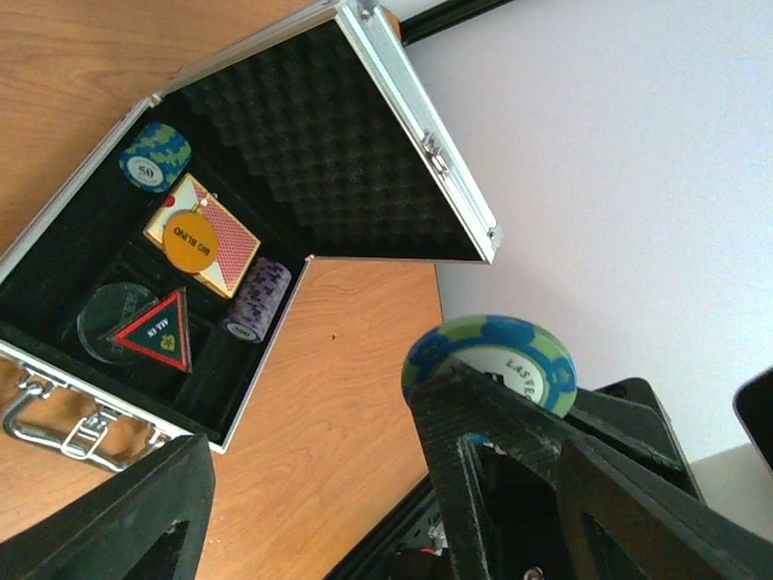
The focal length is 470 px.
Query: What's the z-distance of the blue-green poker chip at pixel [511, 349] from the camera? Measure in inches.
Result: It's roughly 3.9 inches from the lens.
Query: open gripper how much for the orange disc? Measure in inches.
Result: I'd say 1.8 inches.
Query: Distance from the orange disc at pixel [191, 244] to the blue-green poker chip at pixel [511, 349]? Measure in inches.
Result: I get 13.3 inches.
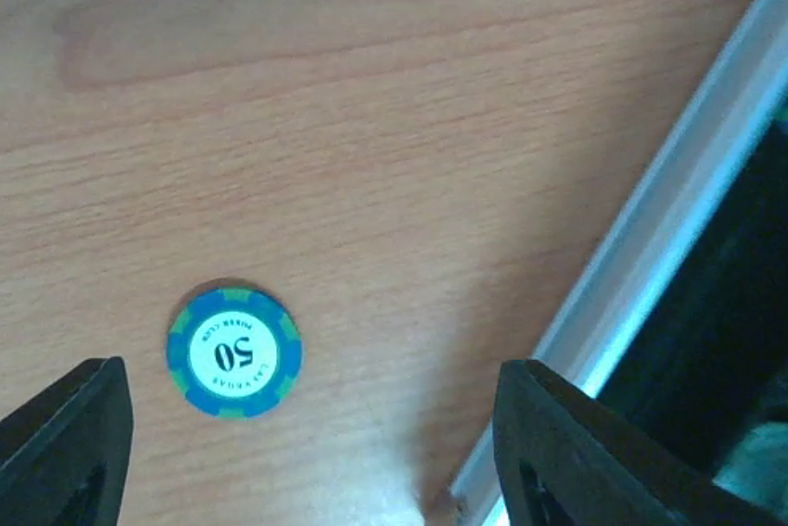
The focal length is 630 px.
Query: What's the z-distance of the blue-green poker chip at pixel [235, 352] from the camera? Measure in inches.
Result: It's roughly 7.3 inches from the lens.
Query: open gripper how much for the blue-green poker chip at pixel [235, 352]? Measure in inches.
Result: I'd say 1.6 inches.
